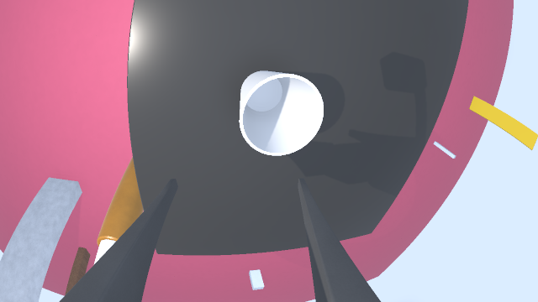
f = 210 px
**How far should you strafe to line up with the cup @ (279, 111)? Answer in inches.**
Measured sideways from the fingers, the position of the cup @ (279, 111) is 1.6 inches to the right.

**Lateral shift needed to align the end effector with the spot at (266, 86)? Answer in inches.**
The left/right displacement of the spot at (266, 86) relative to the tool tip is 1.0 inches to the right.

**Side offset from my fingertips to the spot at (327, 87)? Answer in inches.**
Laterally, the spot at (327, 87) lies away from the gripper tips by 4.4 inches to the right.

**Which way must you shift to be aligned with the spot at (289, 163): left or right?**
Relative to the end effector, the spot at (289, 163) falls on the right.

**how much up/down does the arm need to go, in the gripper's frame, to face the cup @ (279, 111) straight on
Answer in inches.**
According to the wrist camera, the cup @ (279, 111) sits relative to the claw's center line at 0.2 inches up.

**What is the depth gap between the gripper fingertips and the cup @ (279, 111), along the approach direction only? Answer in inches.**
Moving straight along its axis, the tool tip reaches the level of the cup @ (279, 111) after 5.4 inches.

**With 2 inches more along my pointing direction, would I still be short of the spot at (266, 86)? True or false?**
true

